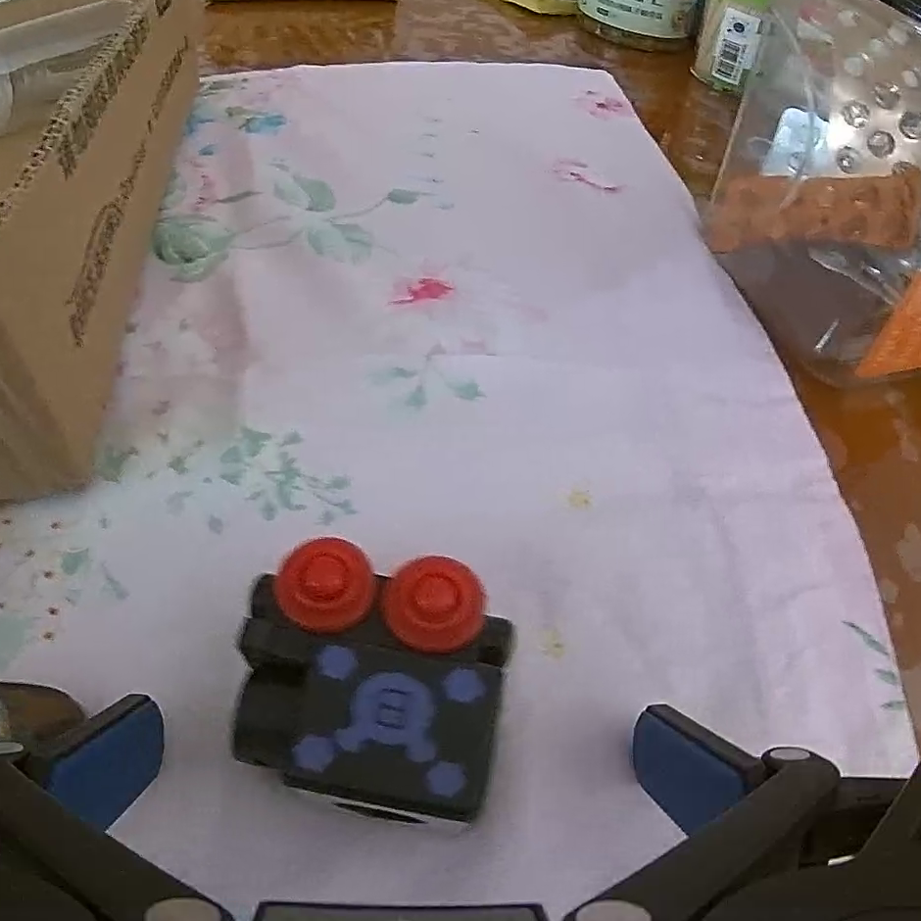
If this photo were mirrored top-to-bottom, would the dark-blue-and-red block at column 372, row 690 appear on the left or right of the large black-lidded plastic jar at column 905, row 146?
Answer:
left
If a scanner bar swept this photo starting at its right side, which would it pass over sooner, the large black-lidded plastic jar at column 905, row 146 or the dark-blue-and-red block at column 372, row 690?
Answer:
the large black-lidded plastic jar
